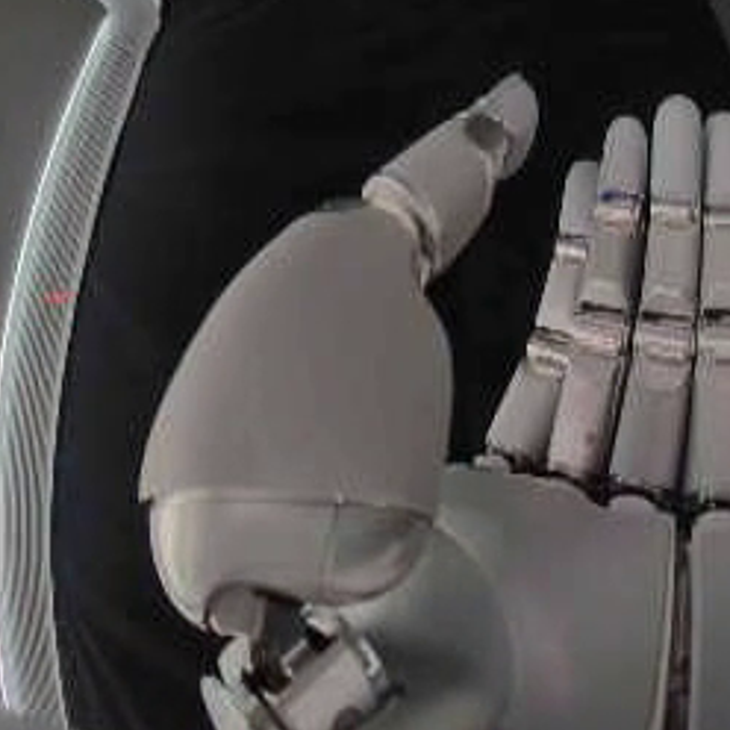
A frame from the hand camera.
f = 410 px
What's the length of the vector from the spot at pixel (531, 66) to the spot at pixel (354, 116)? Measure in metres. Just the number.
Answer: 0.422
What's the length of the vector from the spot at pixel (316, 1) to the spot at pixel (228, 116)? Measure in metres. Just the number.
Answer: 0.400
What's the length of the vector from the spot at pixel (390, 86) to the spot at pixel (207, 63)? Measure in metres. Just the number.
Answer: 0.835
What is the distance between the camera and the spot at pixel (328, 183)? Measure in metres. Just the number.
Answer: 0.871
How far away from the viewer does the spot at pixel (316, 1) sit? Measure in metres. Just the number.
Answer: 1.037
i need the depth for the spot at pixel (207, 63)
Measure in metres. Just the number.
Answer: 1.246
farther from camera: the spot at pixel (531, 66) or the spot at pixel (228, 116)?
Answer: spot at pixel (228, 116)
